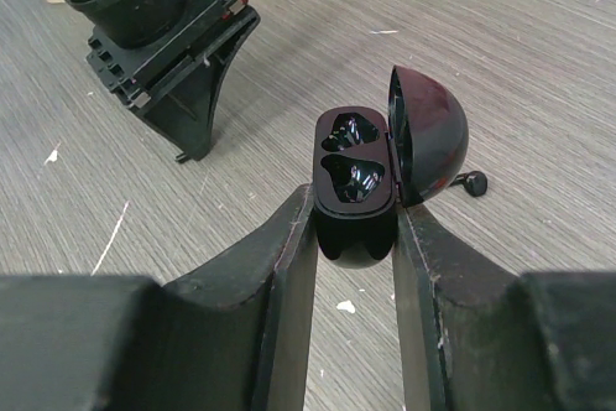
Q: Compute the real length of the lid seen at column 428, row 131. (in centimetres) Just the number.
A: 3.2
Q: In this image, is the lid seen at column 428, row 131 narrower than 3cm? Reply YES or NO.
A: YES
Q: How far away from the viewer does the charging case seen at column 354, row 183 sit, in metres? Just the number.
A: 0.122
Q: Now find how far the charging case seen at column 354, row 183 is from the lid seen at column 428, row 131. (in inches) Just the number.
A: 0.9
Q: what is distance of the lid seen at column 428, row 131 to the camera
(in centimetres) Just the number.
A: 11.3
